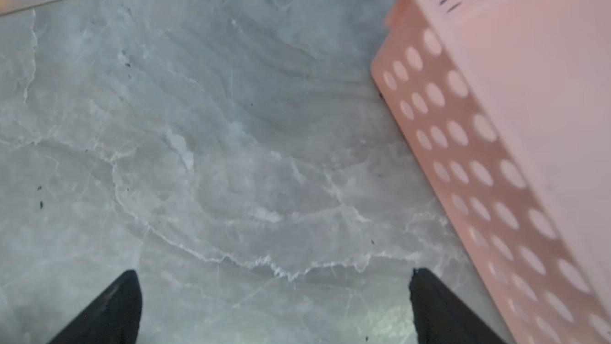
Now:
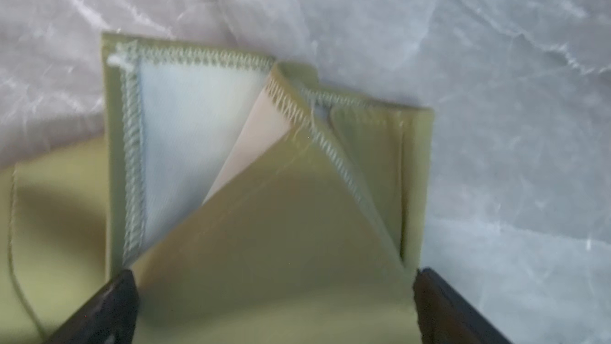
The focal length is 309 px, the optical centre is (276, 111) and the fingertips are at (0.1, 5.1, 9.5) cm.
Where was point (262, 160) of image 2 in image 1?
out of view
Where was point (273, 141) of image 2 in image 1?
out of view
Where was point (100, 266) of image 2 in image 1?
out of view
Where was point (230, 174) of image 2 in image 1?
out of view
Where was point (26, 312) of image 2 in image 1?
out of view
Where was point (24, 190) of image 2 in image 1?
out of view
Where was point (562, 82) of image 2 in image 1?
[273, 296]
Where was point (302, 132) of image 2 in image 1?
out of view
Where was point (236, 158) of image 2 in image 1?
out of view
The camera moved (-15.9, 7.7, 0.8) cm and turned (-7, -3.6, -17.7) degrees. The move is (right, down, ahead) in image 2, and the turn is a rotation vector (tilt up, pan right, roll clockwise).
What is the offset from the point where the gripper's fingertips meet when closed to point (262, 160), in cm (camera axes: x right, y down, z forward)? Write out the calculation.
Same point in image 1: out of view, so can't triangulate
Depth by eye: about 11.6 cm
Right of the camera = (x - centre x) * depth / focal length = (262 - 276) * 11.6 / 309 = -0.5 cm
Down from the camera = (y - centre y) * depth / focal length = (160 - 111) * 11.6 / 309 = 1.8 cm
From the fingertips = (right, down, depth) - fingertips = (-0.5, 1.8, 11.6) - (0.1, 5.1, 9.5) = (-0.6, -3.3, 2.1) cm
Between the fingers? no
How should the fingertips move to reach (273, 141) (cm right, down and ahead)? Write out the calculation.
Same point in image 1: out of view, so can't triangulate
Depth by eye: about 12.0 cm
Right of the camera = (x - centre x) * depth / focal length = (273 - 276) * 12.0 / 309 = -0.1 cm
Down from the camera = (y - centre y) * depth / focal length = (141 - 111) * 12.0 / 309 = 1.2 cm
From the fingertips = (right, down, depth) - fingertips = (-0.1, 1.2, 12.0) - (0.1, 5.1, 9.5) = (-0.2, -3.9, 2.5) cm
Between the fingers? no
